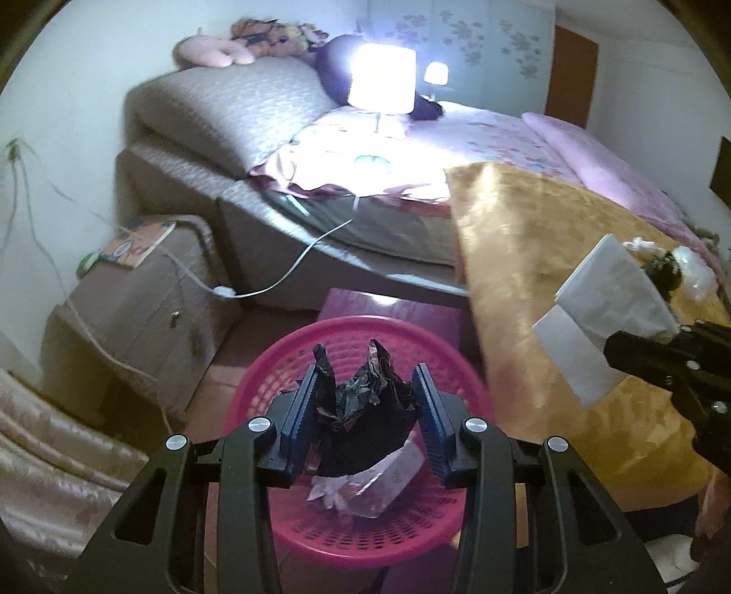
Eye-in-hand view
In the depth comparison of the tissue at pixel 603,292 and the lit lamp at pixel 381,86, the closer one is the tissue.
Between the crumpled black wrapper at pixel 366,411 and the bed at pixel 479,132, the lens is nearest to the crumpled black wrapper.
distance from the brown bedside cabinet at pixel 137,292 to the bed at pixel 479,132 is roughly 144.6 centimeters
